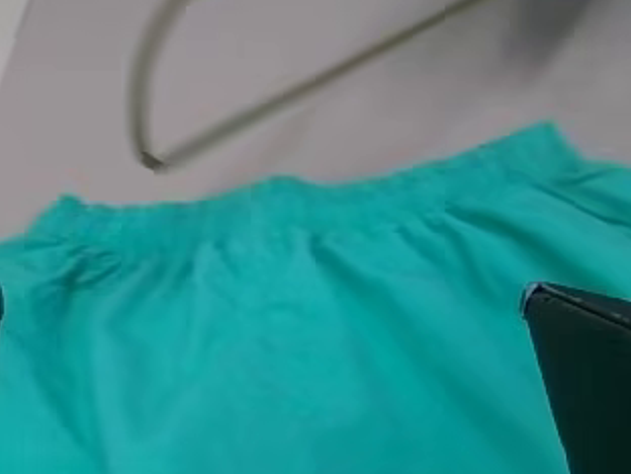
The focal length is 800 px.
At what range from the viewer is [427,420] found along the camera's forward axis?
26.6 centimetres

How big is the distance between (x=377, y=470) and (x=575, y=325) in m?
0.17

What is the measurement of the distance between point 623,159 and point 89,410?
0.824ft

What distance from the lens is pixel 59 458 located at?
263 mm

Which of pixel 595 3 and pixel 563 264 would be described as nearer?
pixel 563 264

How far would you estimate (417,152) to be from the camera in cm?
38.6

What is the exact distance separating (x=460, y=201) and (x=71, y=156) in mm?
205

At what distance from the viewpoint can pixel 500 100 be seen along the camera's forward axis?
0.41m

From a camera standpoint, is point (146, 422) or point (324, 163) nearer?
point (146, 422)

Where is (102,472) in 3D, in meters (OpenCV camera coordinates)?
(-0.072, 0.080, 0.259)

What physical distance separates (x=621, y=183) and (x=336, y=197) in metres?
0.11

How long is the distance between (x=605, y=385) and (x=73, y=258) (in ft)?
0.89

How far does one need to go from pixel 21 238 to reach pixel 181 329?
93 mm

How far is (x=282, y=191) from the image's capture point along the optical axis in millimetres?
338

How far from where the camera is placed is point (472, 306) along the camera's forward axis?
0.30m

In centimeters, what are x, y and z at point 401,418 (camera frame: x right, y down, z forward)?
(2.7, 6.0, 26.7)

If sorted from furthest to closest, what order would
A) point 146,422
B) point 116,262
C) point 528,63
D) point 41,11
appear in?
1. point 41,11
2. point 528,63
3. point 116,262
4. point 146,422

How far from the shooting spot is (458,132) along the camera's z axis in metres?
0.39

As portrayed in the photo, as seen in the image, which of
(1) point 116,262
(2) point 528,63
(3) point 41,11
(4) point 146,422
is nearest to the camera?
(4) point 146,422

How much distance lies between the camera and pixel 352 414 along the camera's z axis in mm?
268

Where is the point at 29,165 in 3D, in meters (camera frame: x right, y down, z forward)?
(-0.152, -0.039, 0.408)

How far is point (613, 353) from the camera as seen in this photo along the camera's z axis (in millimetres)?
91

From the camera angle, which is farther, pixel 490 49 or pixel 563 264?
pixel 490 49
